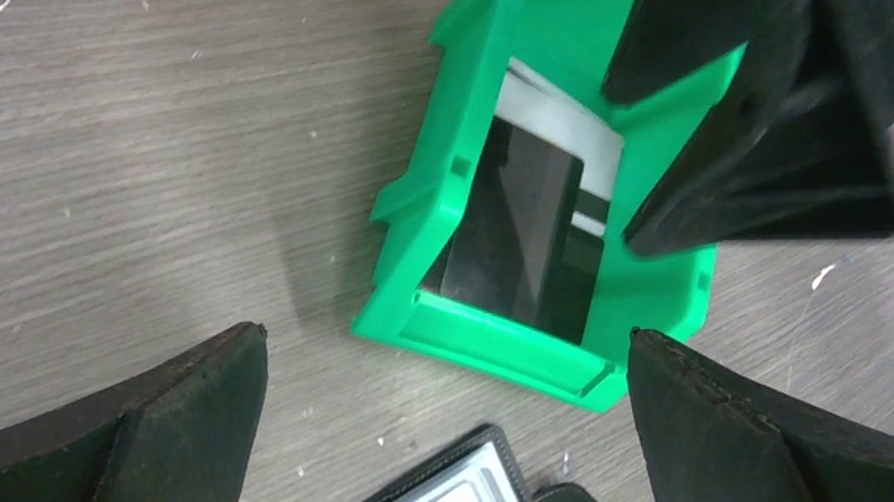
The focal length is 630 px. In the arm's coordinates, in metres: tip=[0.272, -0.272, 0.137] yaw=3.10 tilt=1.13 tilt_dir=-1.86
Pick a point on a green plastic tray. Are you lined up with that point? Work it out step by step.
Green plastic tray: at (540, 8)
Where the gripper would land if it went straight down: (310, 364)
Offset right in the image ~ 0.084 m
Offset up in the image ~ 0.157 m
Image right, in the arm's axes = (cos(yaw), sin(yaw)) = (cos(3.10), sin(3.10)) = (-0.999, 0.042)
Image up, in the arm's axes = (-sin(yaw), cos(yaw)) = (-0.042, -0.999)
Move = offset right * image right + offset up * image up = 0.084 * (-0.999, 0.042) + 0.157 * (-0.042, -0.999) = (-0.091, -0.153) m
Goal = tip + move = (0.272, -0.272) + (-0.091, -0.153) = (0.181, -0.425) m
Distance to move = sqrt((-0.091)**2 + (-0.153)**2) = 0.178 m
Lined up (within 0.02 m)? 0.178 >= 0.02, so no
